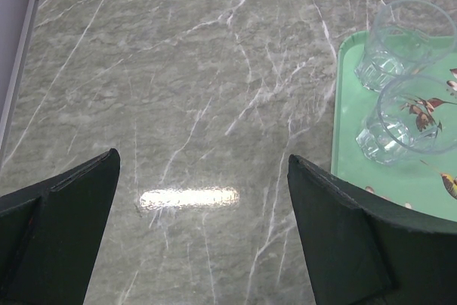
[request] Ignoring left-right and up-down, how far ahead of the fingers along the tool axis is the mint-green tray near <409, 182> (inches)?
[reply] about 3.6in
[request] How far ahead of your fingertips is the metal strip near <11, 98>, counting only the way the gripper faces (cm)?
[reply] about 23.5cm
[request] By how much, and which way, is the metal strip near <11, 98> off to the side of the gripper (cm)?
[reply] 31.2cm left
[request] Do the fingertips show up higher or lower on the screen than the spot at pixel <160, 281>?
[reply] higher
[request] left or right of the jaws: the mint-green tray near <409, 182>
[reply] right
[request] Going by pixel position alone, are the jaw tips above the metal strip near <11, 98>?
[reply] no
